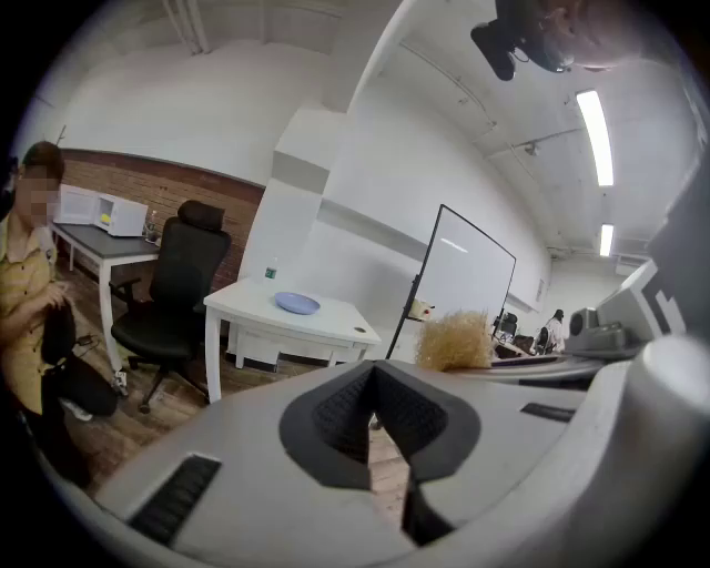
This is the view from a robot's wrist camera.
depth of the surface at (215, 274) (inches) = 45
sensor-to-surface at (387, 407) distance (inches) = 3
direct distance the surface at (449, 235)–the surface at (387, 407) (inches) = 54
the surface at (449, 235) camera distance (inches) = 47
measured depth of the surface at (381, 227) (inches) = 57
farthest of the surface at (369, 179) and the surface at (462, 174) = surface at (462, 174)
